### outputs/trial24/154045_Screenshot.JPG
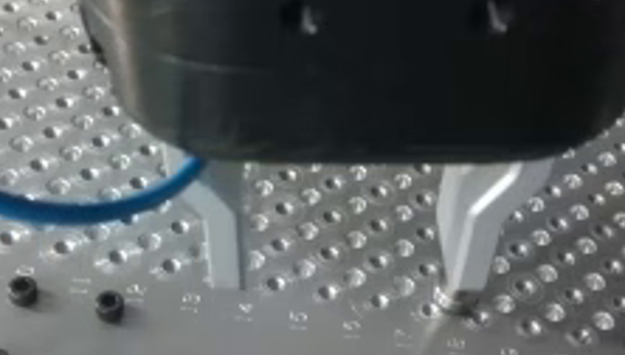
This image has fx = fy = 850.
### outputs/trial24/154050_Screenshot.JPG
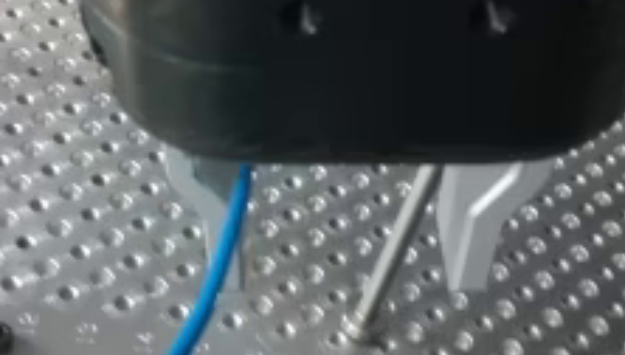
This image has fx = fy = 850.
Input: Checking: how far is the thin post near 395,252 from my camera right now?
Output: 29.6 cm
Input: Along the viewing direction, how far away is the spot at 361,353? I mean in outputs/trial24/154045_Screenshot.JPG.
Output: 30.8 cm
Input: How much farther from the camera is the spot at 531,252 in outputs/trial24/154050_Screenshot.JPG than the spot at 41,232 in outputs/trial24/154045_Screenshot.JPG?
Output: 6.0 cm
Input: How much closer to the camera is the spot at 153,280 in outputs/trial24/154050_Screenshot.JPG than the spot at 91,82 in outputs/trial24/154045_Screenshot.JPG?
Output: 6.6 cm
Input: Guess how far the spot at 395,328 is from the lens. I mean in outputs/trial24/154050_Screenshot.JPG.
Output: 33.0 cm
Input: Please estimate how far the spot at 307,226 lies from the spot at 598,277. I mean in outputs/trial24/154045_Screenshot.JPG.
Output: 12.3 cm
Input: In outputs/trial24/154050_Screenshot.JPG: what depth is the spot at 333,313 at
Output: 32.8 cm
